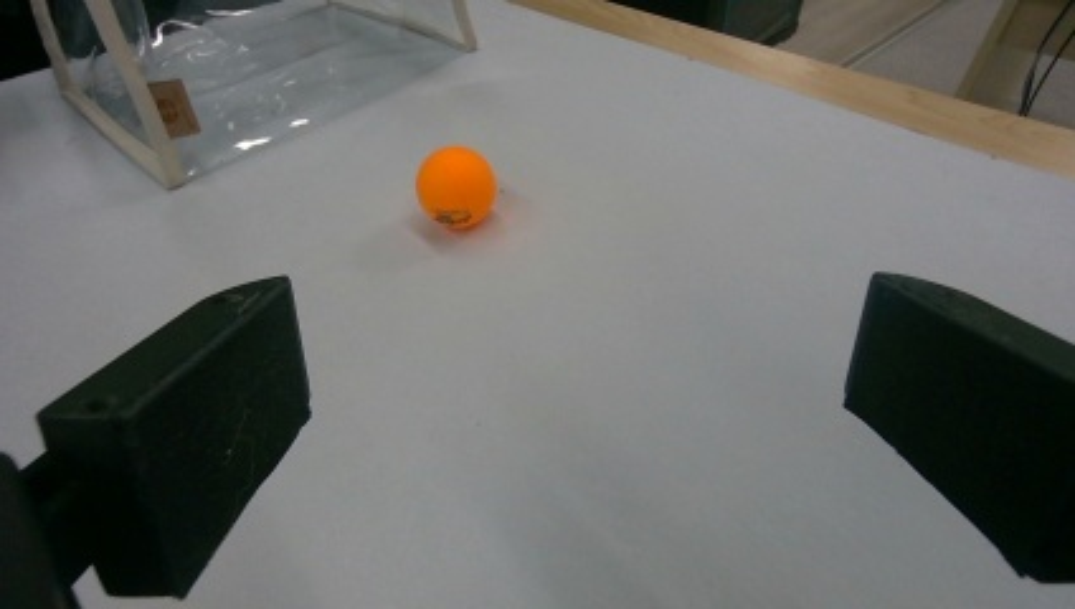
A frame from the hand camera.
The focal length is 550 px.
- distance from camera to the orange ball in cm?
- 26.5cm
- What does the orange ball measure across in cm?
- 3.9cm
